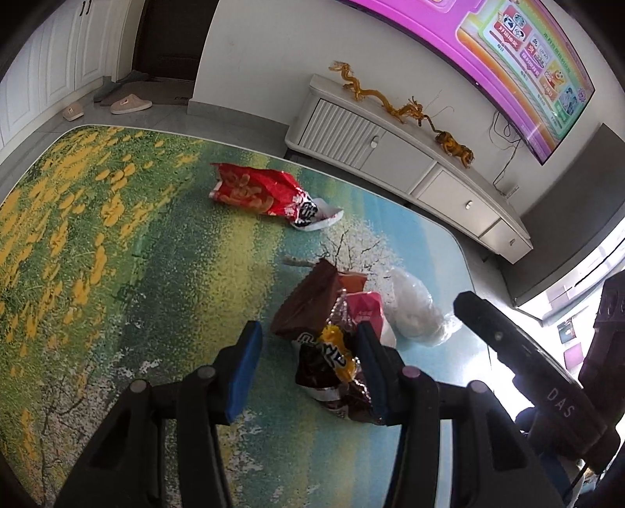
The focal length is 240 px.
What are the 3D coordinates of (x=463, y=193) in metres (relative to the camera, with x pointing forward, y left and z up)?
(1.006, -0.786, 0.357)

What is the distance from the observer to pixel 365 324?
0.363 ft

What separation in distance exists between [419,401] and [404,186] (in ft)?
3.712

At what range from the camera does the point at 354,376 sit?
4.28 inches

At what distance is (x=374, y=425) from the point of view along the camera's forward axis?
5.12 inches

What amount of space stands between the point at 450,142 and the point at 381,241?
110.3 centimetres

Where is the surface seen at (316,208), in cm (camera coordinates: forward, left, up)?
(19.3, -0.6, 4.5)

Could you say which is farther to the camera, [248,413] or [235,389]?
[248,413]

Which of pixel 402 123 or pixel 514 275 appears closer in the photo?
pixel 402 123

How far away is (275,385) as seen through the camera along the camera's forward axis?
0.126 m

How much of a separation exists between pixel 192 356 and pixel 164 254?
0.232 ft

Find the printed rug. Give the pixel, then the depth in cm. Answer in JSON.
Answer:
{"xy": [116, 242], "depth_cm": 12.8}

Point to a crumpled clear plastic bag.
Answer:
(413,308)

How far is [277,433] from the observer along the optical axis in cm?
11.0

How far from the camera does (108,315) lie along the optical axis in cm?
10.4

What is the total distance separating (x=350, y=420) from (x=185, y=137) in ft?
0.978

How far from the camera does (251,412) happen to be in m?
0.112

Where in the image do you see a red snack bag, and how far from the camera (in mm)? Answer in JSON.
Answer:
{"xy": [257, 190], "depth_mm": 167}

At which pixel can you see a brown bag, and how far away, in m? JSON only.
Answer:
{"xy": [308, 301], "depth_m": 0.120}

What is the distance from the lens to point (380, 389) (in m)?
0.076

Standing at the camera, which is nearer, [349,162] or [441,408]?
[441,408]
